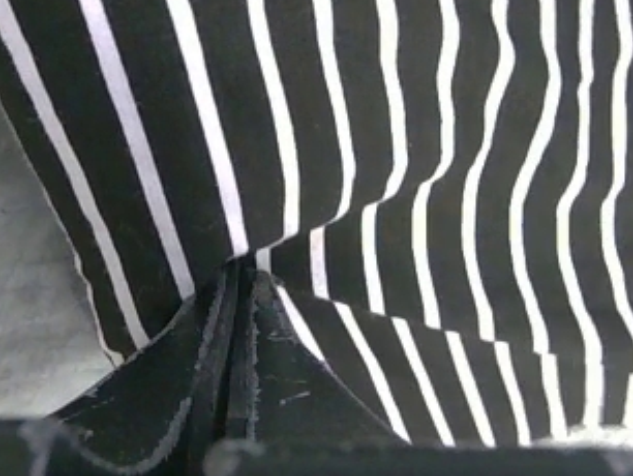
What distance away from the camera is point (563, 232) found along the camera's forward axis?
168mm

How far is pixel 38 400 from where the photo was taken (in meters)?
0.15

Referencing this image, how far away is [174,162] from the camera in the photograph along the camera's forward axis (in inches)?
4.87

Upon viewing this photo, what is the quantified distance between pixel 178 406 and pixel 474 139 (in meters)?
0.09

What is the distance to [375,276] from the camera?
15.9cm

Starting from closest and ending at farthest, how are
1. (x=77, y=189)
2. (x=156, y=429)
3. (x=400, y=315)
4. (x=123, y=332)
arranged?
(x=156, y=429) < (x=77, y=189) < (x=123, y=332) < (x=400, y=315)

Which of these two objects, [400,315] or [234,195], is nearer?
[234,195]

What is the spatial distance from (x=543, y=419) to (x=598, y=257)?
0.149 ft

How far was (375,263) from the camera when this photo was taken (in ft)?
0.52

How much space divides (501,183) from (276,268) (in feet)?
0.15

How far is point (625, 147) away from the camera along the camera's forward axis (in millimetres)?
162

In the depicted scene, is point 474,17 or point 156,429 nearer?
point 156,429

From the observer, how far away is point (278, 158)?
131 mm

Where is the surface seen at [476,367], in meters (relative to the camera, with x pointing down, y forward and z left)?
(0.029, 0.184, -0.035)

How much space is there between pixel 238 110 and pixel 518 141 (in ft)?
0.19

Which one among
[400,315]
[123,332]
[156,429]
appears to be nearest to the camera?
[156,429]

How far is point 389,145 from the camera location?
0.460 feet

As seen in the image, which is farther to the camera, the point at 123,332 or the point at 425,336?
the point at 425,336

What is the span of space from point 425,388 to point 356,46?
0.287 feet

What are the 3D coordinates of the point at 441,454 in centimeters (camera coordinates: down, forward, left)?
(0.9, 3.4, -0.5)

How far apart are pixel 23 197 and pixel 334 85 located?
51 millimetres

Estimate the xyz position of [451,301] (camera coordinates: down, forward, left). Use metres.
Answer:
(0.013, 0.170, -0.028)

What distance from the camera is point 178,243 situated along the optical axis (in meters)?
0.13
